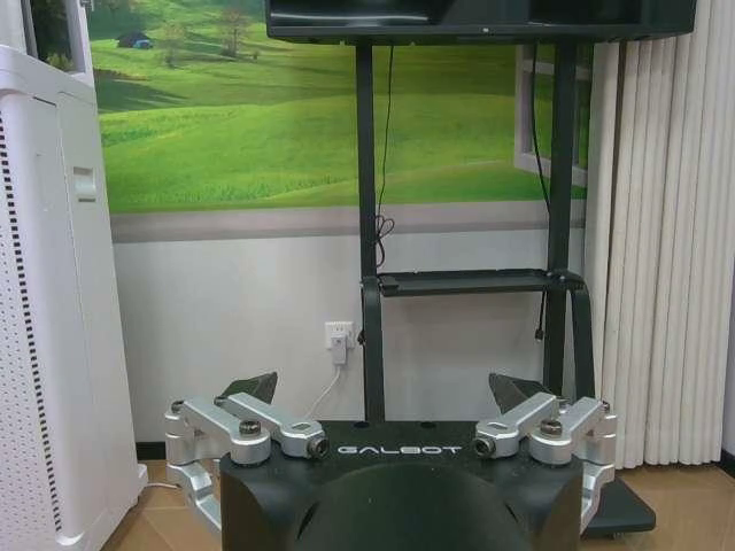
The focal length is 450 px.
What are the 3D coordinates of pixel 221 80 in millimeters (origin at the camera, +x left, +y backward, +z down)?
(389, -1236, -550)

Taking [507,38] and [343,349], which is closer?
[507,38]

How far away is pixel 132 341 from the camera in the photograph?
1.35 m

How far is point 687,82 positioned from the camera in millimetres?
1113

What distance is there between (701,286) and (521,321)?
1.540 ft

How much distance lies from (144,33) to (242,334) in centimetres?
88.1

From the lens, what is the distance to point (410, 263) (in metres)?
1.33

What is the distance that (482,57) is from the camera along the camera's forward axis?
1235 mm

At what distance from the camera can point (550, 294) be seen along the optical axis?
123.8 cm

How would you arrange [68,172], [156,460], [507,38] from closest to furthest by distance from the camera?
[68,172], [507,38], [156,460]

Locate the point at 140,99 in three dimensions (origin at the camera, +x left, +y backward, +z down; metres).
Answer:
(0.614, -1.241, -0.502)

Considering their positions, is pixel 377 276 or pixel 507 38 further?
pixel 377 276

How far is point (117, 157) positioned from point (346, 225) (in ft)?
2.21

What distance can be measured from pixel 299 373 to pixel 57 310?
2.284ft

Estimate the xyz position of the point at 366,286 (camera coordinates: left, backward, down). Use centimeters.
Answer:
(-1.3, -111.3, 1.7)

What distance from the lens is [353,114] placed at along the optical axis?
125.2cm

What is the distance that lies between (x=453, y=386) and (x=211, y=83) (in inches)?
44.53

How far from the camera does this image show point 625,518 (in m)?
0.99

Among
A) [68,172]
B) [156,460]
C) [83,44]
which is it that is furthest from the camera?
[156,460]

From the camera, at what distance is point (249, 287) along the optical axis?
133.5 cm

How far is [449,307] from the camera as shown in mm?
1353

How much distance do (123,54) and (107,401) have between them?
92.1cm
